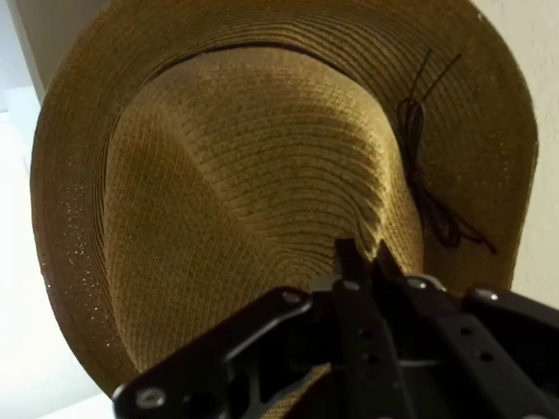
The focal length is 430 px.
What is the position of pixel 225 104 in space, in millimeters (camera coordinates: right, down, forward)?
(-22, -42, 171)

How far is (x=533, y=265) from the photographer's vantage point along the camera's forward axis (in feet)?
1.846

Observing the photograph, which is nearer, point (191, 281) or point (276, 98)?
point (276, 98)

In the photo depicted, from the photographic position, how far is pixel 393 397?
7.4cm

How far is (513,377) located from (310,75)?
0.412 ft

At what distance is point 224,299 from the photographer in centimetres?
18.6

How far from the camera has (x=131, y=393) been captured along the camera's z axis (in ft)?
0.279

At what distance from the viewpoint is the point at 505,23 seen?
1.703 ft

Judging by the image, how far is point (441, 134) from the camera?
0.611 feet

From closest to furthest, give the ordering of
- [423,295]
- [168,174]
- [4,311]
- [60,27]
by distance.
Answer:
[423,295], [168,174], [60,27], [4,311]

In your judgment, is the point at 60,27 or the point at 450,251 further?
the point at 60,27

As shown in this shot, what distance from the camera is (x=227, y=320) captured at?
10.9 cm

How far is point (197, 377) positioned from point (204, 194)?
0.337 feet

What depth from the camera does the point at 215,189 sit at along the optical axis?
178mm

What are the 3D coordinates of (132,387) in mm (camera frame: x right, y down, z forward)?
(-30, 36, 87)

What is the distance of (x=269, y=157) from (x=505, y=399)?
0.117 meters
